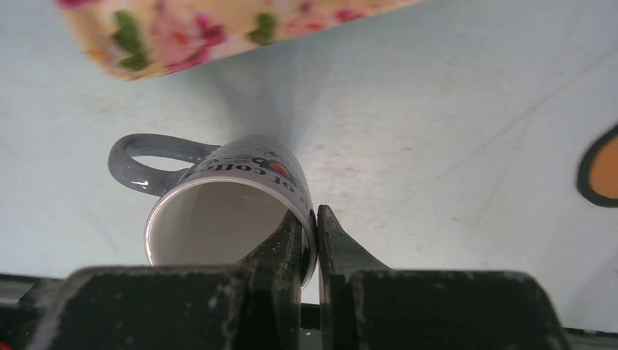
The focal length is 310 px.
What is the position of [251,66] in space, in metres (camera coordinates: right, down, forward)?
(-0.036, -0.066, 0.189)

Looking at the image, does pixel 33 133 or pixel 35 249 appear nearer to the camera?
pixel 33 133

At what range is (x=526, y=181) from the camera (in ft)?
0.756

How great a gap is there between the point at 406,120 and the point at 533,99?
0.268 feet

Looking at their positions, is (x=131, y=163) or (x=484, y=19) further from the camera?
(x=484, y=19)

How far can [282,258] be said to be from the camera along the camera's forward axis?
8.6 cm

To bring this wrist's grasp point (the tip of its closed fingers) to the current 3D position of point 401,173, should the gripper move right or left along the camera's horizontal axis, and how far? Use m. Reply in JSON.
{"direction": "right", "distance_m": 0.065}

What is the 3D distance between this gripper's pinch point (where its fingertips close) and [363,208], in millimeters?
100

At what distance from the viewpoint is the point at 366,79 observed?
19.3 centimetres

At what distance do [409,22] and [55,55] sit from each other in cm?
20.8

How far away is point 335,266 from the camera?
0.079 metres

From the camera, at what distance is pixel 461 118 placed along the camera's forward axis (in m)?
0.206

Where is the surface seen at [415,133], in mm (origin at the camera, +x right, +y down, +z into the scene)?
(69, -28, 211)

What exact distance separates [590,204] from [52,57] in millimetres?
386

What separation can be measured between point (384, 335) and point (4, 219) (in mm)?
323

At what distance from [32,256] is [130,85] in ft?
0.608

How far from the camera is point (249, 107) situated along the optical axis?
201 mm

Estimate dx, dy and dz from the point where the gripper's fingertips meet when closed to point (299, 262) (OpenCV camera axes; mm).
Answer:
(-3, 11, -44)

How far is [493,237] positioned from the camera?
25.6 cm

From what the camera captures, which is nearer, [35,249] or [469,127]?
[469,127]

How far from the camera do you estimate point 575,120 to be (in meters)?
0.208

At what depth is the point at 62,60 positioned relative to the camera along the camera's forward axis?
0.185 m

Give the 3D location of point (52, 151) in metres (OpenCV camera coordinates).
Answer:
(-0.179, -0.017, 0.214)

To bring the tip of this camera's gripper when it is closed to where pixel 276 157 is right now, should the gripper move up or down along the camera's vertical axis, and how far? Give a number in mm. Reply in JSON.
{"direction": "up", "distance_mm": 26}

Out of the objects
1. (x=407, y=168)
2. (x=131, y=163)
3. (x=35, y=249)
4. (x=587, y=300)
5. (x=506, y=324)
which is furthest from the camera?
(x=587, y=300)

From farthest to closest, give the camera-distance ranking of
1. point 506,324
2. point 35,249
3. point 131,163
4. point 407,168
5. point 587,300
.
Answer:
point 587,300 > point 35,249 > point 407,168 > point 131,163 > point 506,324

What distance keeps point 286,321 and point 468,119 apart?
0.623ft
